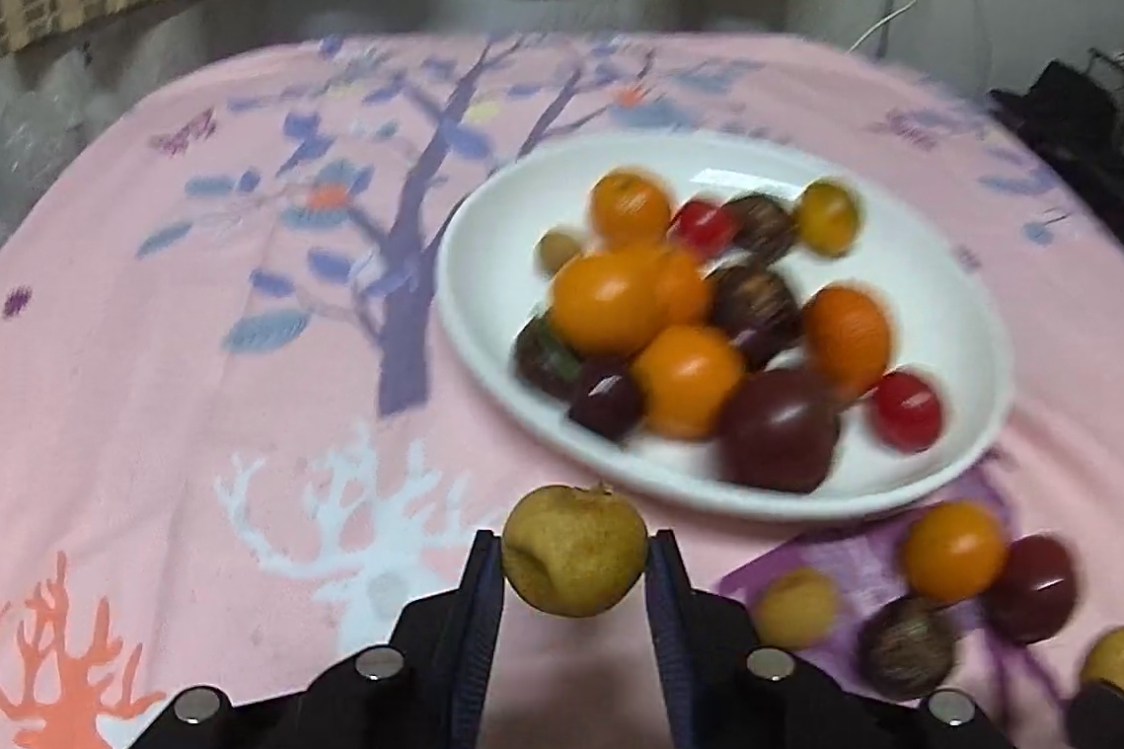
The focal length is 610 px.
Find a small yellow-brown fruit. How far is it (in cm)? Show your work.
Location: (574, 552)
Edge pixels: (502, 547), (645, 557)
Size in the image = sqrt((645 - 502)^2 + (557 - 547)^2) = 143 px
Actual size: about 2.8 cm
Depth = focal length * actual size / size in the image = 610 * 2.8 / 143 = 11.9 cm
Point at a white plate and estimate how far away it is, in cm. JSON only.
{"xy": [481, 244], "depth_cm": 26.6}
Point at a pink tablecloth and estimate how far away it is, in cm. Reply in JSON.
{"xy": [136, 442], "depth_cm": 20.6}
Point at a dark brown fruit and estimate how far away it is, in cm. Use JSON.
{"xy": [911, 647], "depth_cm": 15.5}
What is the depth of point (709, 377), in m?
0.20
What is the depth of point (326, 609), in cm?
17.5
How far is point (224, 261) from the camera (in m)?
0.28
